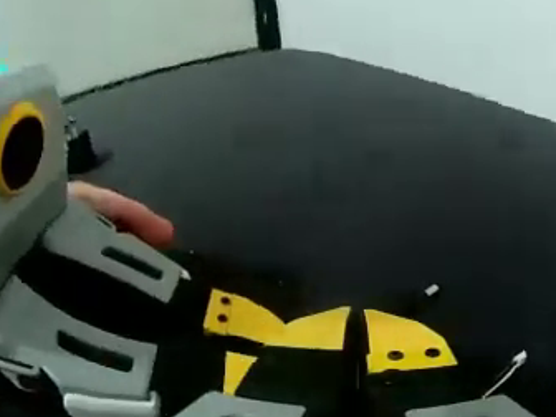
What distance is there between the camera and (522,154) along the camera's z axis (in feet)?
0.77

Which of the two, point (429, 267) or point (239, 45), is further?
point (239, 45)

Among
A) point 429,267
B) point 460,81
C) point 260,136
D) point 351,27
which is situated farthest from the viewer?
point 351,27

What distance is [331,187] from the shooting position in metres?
0.25

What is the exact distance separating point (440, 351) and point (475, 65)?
0.41 m

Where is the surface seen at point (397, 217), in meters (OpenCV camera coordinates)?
(0.073, 0.007, 0.206)

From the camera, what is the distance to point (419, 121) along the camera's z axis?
31.9 cm

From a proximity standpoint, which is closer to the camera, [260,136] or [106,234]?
[106,234]

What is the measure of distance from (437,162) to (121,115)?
0.46 metres

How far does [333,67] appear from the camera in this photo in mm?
547

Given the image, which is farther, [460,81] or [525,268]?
[460,81]

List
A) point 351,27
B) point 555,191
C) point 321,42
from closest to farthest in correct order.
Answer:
point 555,191
point 351,27
point 321,42

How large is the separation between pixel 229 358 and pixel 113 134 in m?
0.40

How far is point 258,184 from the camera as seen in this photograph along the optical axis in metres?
0.27

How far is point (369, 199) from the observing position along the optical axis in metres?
0.23

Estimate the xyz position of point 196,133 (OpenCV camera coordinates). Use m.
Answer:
(-0.093, -0.080, 0.377)

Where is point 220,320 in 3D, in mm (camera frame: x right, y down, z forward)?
(-23, 43, 128)

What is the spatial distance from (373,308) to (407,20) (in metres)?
0.44

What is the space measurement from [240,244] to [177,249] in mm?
42

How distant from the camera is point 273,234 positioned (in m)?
0.21

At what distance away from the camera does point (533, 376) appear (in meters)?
0.10

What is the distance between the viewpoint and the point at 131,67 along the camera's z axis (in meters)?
0.74

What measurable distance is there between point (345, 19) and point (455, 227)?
50.6 cm
